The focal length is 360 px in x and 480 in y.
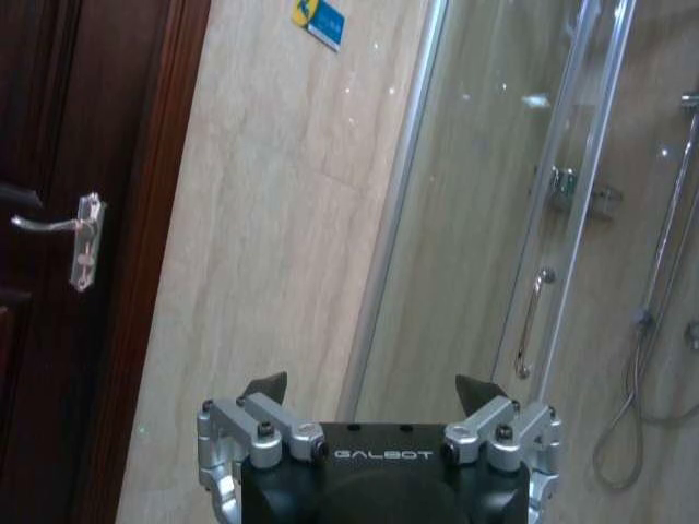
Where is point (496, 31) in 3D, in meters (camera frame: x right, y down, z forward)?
(0.326, -0.399, 0.807)

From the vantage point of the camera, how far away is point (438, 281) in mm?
796

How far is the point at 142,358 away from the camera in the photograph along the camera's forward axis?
65.3 cm

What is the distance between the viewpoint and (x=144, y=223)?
626mm

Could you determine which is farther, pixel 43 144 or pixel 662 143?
pixel 662 143

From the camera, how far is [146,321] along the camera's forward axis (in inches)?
25.53

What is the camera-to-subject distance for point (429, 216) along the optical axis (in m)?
0.854

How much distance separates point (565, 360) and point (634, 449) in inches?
10.16

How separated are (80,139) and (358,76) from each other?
0.572 m

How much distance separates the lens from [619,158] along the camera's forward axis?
1.268m

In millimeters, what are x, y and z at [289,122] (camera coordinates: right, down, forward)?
(-138, -229, 765)

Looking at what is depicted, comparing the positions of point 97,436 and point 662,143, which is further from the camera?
point 662,143

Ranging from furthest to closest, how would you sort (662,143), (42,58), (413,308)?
(662,143) → (413,308) → (42,58)

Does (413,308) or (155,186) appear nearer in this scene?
(155,186)

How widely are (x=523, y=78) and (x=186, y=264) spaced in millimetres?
738

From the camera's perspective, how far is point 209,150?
686 mm

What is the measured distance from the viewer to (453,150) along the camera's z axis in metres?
0.836

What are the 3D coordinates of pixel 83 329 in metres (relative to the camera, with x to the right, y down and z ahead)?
(-0.527, 0.095, 0.687)

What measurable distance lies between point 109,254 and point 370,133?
598mm

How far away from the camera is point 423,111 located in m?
0.914

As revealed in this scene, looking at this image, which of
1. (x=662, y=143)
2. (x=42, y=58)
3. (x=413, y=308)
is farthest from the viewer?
(x=662, y=143)

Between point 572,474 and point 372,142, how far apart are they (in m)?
1.058

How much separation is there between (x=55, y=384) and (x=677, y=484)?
155.5 centimetres
